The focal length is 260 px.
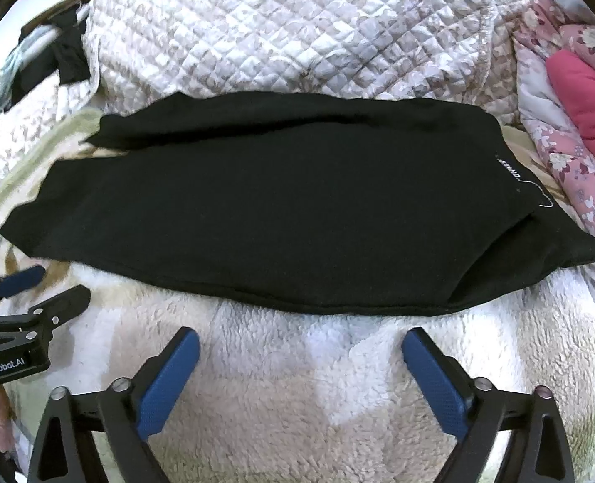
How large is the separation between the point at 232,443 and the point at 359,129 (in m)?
0.253

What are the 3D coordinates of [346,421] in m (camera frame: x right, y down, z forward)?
(0.020, 0.073, 0.085)

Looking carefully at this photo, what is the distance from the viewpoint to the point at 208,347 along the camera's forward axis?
4.30 inches

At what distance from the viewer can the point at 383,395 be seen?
0.090 m

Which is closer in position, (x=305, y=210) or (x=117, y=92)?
(x=305, y=210)

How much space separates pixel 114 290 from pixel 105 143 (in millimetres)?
278

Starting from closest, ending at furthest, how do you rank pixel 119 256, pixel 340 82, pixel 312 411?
pixel 312 411
pixel 119 256
pixel 340 82

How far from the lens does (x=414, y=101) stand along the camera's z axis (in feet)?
0.981

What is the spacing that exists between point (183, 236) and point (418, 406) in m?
0.156

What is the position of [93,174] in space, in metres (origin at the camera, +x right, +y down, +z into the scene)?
(-0.248, -0.087, 0.233)

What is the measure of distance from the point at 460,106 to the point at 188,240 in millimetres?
322

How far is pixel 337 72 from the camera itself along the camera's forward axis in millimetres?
342

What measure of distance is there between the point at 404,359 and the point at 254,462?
7.9 centimetres

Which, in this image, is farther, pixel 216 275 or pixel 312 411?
pixel 216 275

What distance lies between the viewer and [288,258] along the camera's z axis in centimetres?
13.2

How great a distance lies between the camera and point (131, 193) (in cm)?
18.5

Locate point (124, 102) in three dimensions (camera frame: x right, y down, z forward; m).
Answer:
(-0.378, -0.316, 0.409)

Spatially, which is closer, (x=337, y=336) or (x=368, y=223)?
(x=337, y=336)

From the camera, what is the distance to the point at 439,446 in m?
0.070

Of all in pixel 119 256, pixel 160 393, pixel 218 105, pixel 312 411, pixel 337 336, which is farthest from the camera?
pixel 218 105

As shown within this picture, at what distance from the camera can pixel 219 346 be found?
11.0 cm

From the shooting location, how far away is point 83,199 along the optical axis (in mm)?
197

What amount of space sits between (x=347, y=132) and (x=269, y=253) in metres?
0.150
